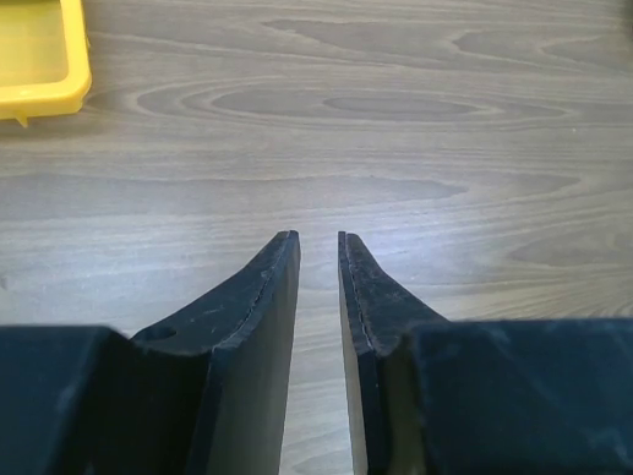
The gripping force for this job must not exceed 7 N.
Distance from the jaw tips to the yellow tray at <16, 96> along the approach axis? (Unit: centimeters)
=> about 14.8 cm
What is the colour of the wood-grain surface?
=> Greyish brown
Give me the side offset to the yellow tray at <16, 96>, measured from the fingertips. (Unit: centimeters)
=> left 19.1 cm
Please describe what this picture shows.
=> The picture shows two dark gripper fingers above a greyish wood-grain surface, with part of a yellow plastic container in the upper left corner.
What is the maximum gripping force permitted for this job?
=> The maximum permitted gripping force is 7 N.
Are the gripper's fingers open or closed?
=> The gripper's fingers are slightly open, with a gap between their tips.
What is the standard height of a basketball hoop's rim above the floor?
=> 10 feet (about 3.05 metres)
